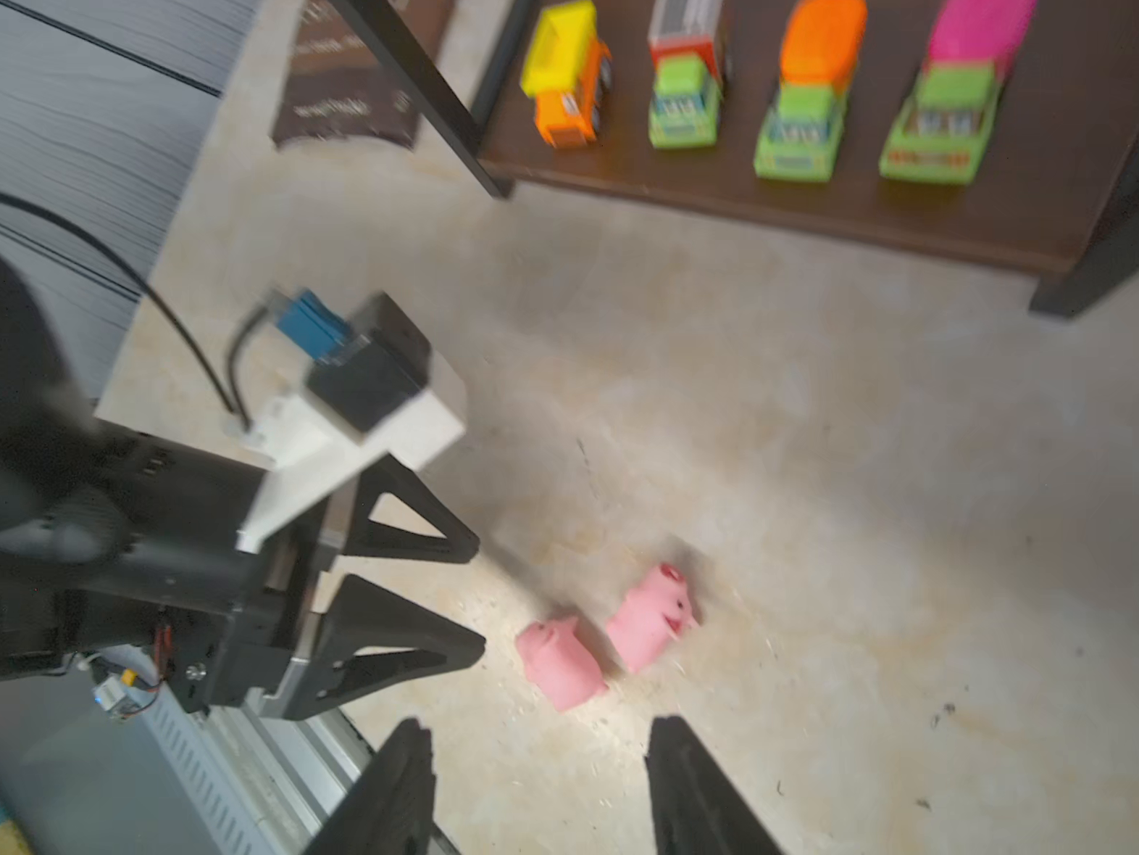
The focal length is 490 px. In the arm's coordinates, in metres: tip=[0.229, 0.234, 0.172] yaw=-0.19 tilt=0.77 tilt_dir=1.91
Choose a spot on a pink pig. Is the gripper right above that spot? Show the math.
Pink pig: pixel (651, 617)
Spot straight below the gripper: (703, 611)
Offset right in the picture ≈ -0.018 m
Offset up in the picture ≈ 0.001 m
Picture right, in the arm's axes = (cos(yaw), sin(yaw)) = (cos(-0.19), sin(-0.19)) = (0.982, -0.189)
Picture up, in the arm's axes = (-sin(yaw), cos(yaw)) = (0.189, 0.982)
Move = offset right × picture right + offset up × picture up = -0.018 × (0.982, -0.189) + 0.001 × (0.189, 0.982) = (-0.017, 0.004) m
New position = tip + move = (0.229, 0.234) + (-0.017, 0.004) = (0.212, 0.238) m
Length of the move = √((-0.017)² + 0.004²) = 0.017 m
Lined up (within 0.02 m)? 0.017 < 0.02, so yes
